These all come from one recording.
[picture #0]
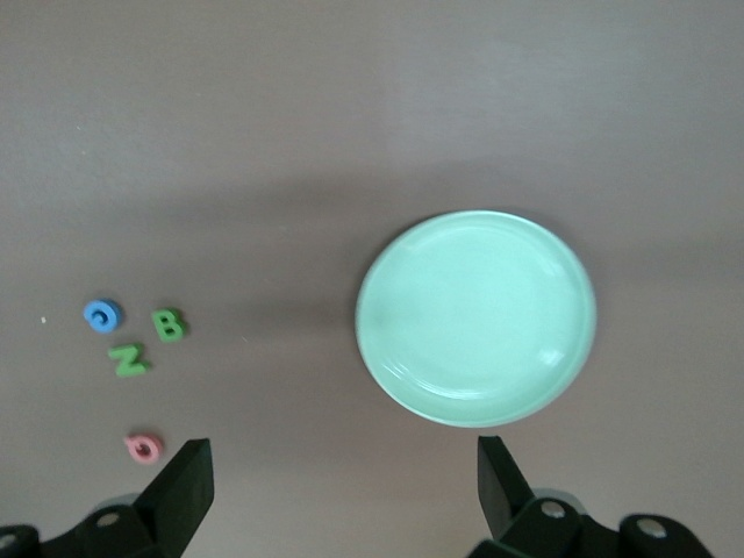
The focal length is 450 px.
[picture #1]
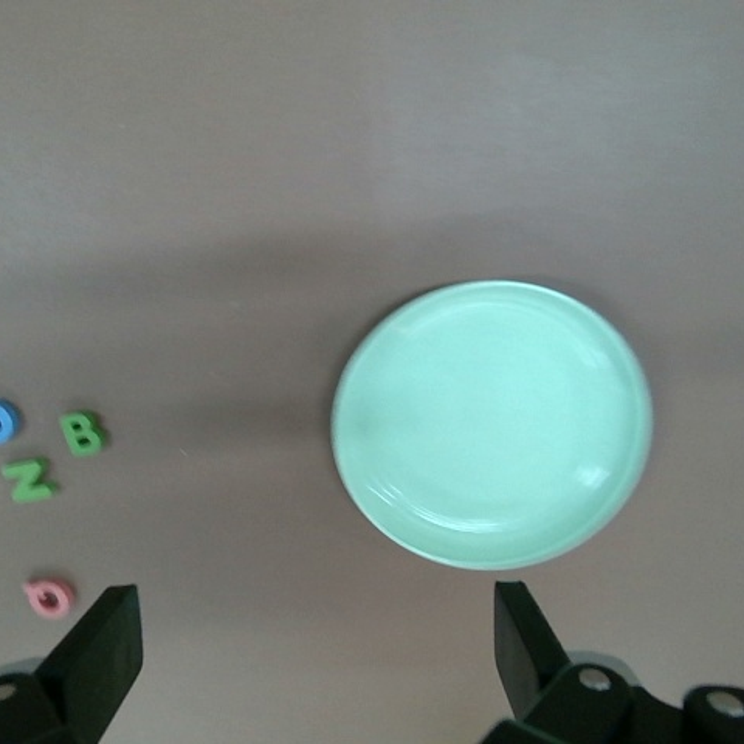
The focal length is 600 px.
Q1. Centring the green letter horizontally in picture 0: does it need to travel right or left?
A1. Right.

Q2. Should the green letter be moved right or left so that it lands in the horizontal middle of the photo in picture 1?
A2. Right.

